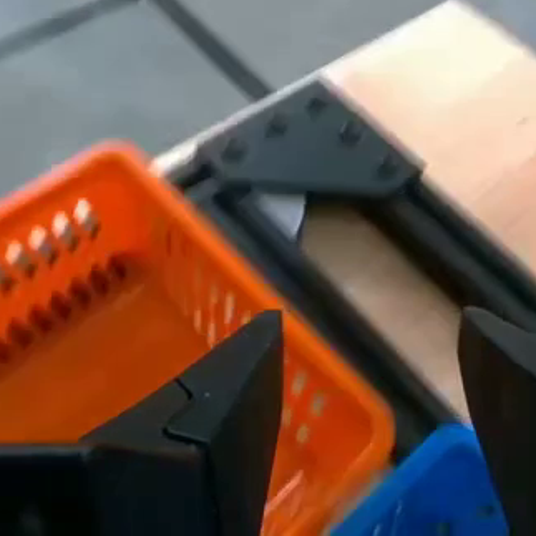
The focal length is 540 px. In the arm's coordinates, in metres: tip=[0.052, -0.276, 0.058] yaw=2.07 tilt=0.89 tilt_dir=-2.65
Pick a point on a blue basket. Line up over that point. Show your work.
Blue basket: pixel (425, 483)
Where the gripper would land: (368, 371)
Error right in the image ≈ 0.013 m
Error up in the image ≈ -0.025 m
Image right, in the arm's axes = (cos(yaw), sin(yaw)) = (cos(2.07), sin(2.07)) = (-0.479, 0.878)
Image up, in the arm's axes = (-sin(yaw), cos(yaw)) = (-0.878, -0.479)
Move = error right × image right + error up × image up = 0.013 × (-0.479, 0.878) + (-0.025) × (-0.878, -0.479) = (0.016, 0.023) m
New position = tip + move = (0.052, -0.276) + (0.016, 0.023) = (0.068, -0.253) m
Distance to move = √(0.016² + 0.023²) = 0.028 m
Lined up already (within 0.02 m)? 0.028 ≥ 0.02, so no
